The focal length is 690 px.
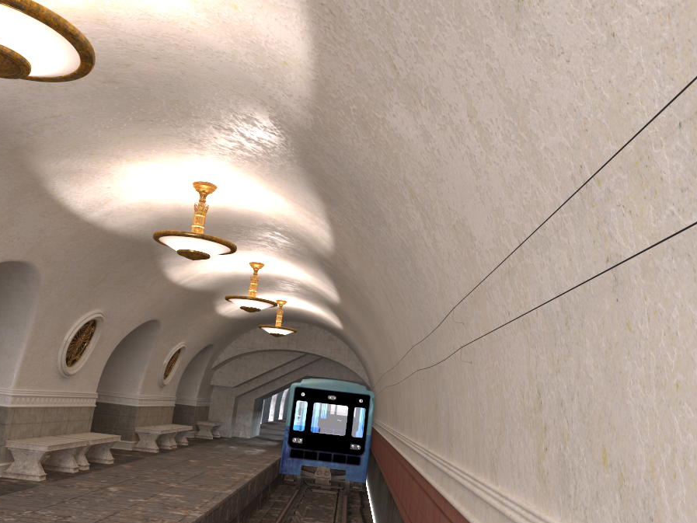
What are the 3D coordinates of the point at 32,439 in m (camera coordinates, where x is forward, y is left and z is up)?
(10.42, 4.76, -2.68)

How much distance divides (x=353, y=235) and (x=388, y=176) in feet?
9.23

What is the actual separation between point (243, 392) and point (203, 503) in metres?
14.6

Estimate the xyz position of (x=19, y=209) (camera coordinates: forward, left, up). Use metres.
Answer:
(7.79, 3.68, 0.58)

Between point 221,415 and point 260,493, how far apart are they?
8.21 meters

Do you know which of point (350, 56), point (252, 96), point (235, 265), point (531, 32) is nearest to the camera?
point (531, 32)

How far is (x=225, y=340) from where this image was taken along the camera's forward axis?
70.9ft

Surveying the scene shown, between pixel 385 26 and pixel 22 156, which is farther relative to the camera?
pixel 22 156

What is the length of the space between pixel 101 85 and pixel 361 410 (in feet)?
41.4

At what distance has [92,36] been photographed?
519cm

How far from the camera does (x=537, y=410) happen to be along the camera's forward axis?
104 inches

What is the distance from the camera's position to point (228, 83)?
5.45m

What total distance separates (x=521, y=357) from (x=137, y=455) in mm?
13322

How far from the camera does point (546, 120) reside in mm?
2018

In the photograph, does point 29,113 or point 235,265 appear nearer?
point 29,113

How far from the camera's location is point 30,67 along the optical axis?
3.76 metres

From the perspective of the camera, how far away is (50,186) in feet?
25.3

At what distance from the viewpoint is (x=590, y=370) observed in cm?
203

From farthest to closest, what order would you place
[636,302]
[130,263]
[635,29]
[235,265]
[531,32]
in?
[235,265], [130,263], [531,32], [636,302], [635,29]

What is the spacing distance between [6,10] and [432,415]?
441 centimetres

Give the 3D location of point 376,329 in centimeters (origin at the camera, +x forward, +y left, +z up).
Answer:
(1111, -45, -111)

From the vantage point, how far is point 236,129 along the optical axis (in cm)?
645

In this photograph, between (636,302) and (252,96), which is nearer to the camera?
(636,302)
